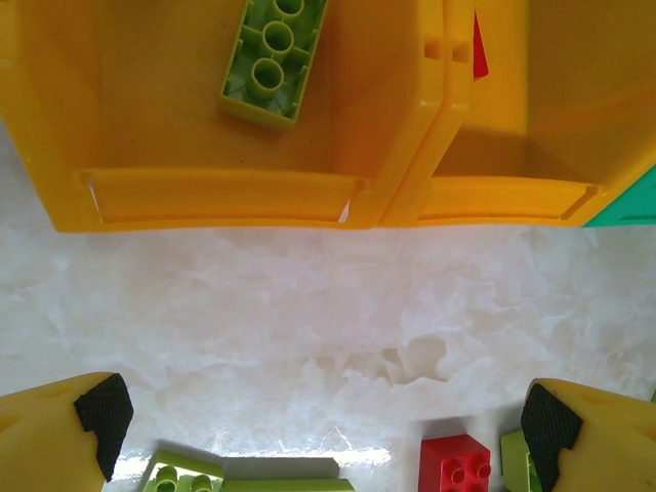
can see the loose red brick: yes
depth of pixel column 39, row 407 (centimeters): 7.3
